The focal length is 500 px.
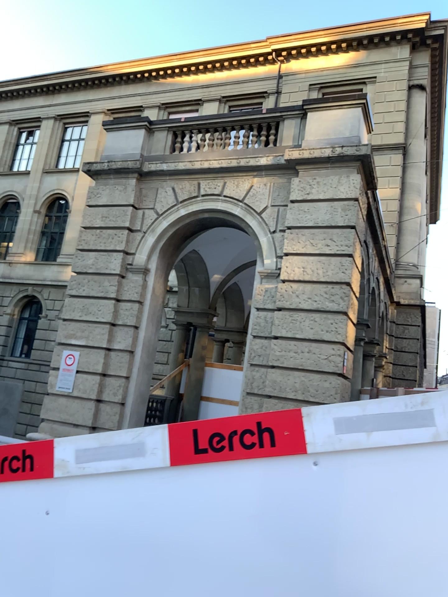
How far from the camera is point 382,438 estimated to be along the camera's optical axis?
5.17 ft

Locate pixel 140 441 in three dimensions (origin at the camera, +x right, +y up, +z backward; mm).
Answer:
(-308, -551, -1841)

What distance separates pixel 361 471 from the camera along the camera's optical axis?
158cm

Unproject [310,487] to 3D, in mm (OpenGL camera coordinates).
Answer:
(284, -637, -1622)

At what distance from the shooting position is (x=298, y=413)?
1669mm

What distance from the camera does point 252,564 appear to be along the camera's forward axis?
162cm

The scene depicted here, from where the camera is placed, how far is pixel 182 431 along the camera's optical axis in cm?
181

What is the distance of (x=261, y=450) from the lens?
5.56 feet

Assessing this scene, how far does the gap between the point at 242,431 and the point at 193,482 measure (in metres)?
0.26

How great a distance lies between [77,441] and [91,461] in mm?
104

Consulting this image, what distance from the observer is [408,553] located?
148 cm

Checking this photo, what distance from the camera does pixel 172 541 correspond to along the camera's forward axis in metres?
1.73

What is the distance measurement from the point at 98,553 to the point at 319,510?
84 centimetres

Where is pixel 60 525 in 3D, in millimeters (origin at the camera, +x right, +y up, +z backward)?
(-620, -888, -1899)

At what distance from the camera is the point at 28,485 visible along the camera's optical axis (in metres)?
1.98
